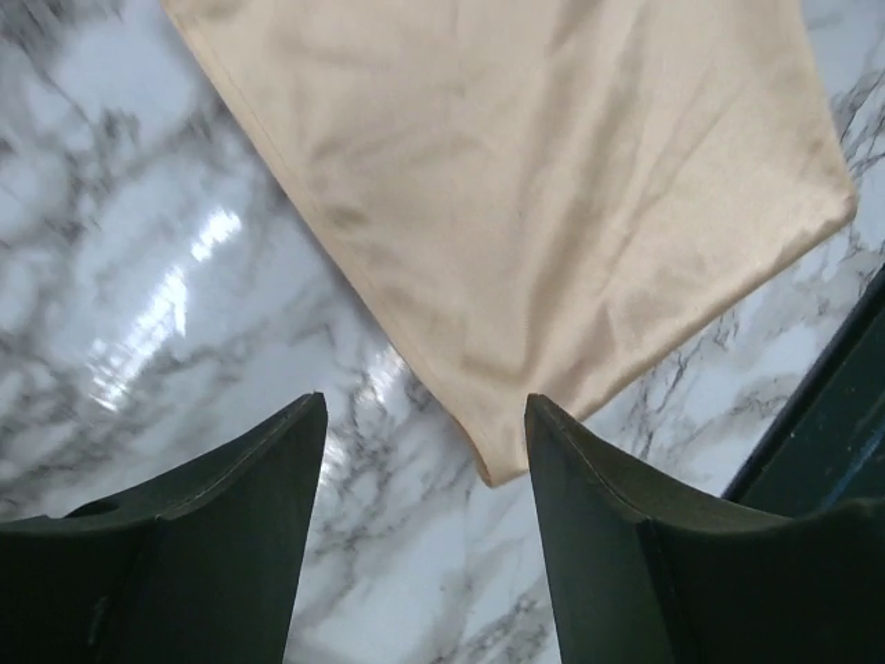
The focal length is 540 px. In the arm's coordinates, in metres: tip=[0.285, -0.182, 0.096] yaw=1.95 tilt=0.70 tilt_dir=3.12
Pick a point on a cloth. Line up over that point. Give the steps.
Cloth: pixel (545, 186)
Going straight down, the gripper lands at: (365, 332)
Gap right in the image: about 0.084 m
Gap up in the image: about 0.062 m
Image right, in the arm's axes = (cos(yaw), sin(yaw)) = (cos(1.95), sin(1.95)) = (-0.370, 0.929)
Image up, in the arm's axes = (-sin(yaw), cos(yaw)) = (-0.929, -0.370)
Move = gap right * image right + gap up * image up = 0.084 * (-0.370, 0.929) + 0.062 * (-0.929, -0.370) = (-0.089, 0.055) m
New position = tip + move = (0.285, -0.182) + (-0.089, 0.055) = (0.196, -0.127) m
Length of the move = sqrt((-0.089)^2 + 0.055^2) = 0.105 m
Lined up before moving (within 0.02 m)? 0.105 >= 0.02, so no
